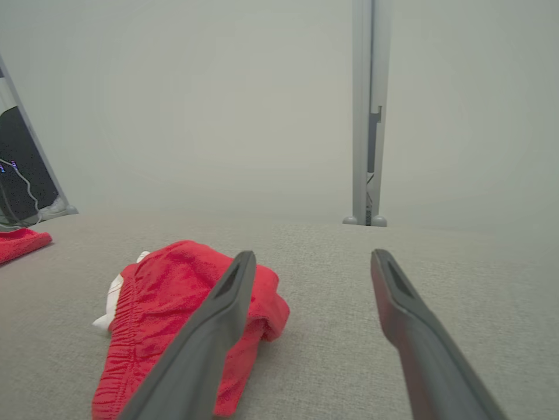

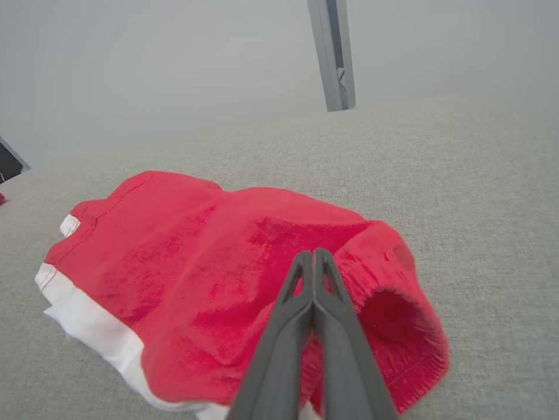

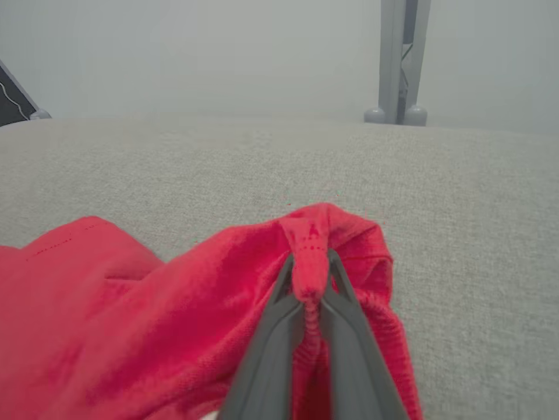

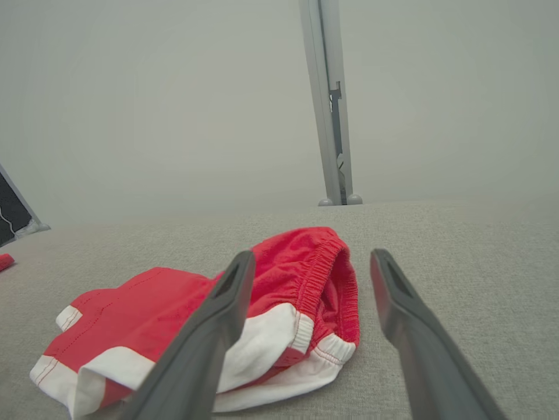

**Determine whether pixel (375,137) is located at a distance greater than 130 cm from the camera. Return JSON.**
{"answer": false}

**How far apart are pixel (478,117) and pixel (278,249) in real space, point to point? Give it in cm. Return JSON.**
{"answer_cm": 57.6}

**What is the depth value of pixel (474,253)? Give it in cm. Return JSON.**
{"answer_cm": 26.1}

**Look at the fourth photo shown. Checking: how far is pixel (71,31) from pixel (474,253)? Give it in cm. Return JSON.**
{"answer_cm": 89.6}

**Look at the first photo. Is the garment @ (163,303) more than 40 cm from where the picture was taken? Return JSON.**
{"answer": false}

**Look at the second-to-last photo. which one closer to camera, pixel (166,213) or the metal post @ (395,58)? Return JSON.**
{"answer": "pixel (166,213)"}

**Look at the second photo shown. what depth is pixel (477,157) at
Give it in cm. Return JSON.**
{"answer_cm": 22.4}

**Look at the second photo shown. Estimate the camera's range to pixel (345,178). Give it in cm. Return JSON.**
{"answer_cm": 24.5}

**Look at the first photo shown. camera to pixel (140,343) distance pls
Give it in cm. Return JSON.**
{"answer_cm": 18.6}

